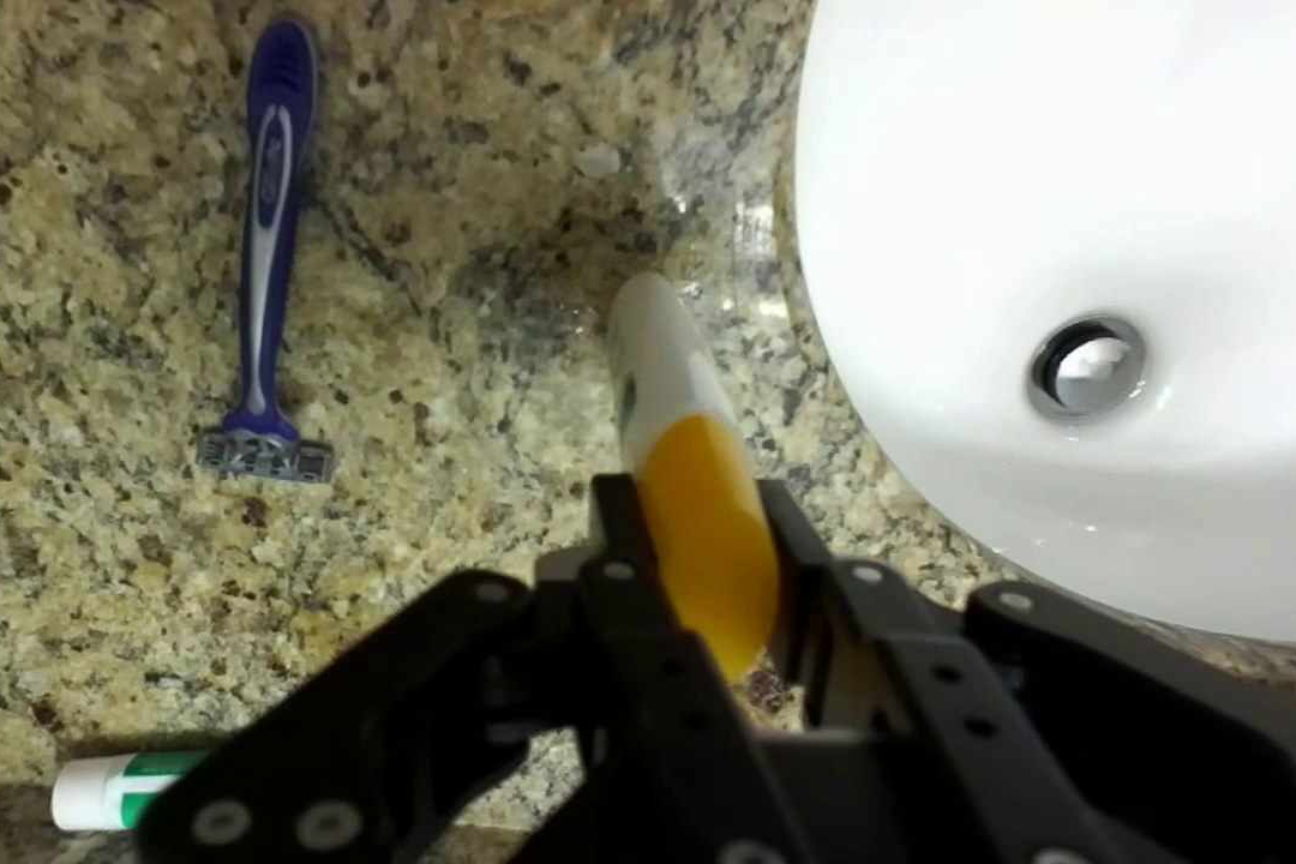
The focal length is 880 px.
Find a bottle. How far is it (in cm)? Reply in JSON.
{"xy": [667, 365], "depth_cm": 18.9}
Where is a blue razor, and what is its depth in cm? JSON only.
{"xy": [269, 252], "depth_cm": 22.6}
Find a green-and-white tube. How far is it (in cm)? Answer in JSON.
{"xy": [120, 789], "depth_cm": 29.9}
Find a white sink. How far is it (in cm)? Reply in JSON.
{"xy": [924, 180], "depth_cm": 24.1}
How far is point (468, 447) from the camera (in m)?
0.27
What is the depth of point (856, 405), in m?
0.27
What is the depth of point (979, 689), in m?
0.10
